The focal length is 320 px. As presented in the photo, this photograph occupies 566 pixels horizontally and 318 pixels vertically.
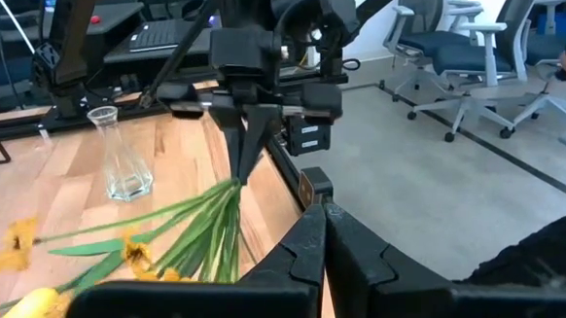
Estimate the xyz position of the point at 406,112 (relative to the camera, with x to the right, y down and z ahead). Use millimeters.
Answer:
(1045, -396, 2668)

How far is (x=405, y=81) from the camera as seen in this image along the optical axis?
315.4 cm

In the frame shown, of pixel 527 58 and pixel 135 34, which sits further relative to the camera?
pixel 527 58

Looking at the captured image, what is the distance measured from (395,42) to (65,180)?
286.3cm

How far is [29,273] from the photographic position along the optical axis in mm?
353

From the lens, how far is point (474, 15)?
245.7 cm

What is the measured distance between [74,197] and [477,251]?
1.527m

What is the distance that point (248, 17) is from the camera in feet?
1.066

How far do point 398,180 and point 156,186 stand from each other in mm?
1637

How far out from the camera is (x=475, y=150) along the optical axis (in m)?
2.088

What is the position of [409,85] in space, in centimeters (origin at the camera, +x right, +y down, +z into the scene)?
(125.8, -73.2, 311.6)

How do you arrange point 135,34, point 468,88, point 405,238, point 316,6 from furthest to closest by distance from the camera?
1. point 468,88
2. point 405,238
3. point 135,34
4. point 316,6

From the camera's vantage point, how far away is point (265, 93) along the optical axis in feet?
1.039

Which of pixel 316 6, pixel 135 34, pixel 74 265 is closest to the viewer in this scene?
pixel 316 6

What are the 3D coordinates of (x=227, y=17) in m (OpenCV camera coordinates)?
(-0.059, -0.149, 0.333)

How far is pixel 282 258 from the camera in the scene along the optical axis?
0.066 m

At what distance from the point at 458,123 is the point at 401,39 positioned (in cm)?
97.6

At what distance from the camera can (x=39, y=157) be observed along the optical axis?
0.578 metres

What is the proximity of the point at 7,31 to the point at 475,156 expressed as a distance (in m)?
2.348

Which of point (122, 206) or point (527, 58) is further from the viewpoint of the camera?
point (527, 58)

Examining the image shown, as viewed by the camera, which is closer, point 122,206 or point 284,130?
point 122,206

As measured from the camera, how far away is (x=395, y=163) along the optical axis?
2.006 meters

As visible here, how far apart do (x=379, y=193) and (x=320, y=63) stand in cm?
113.1
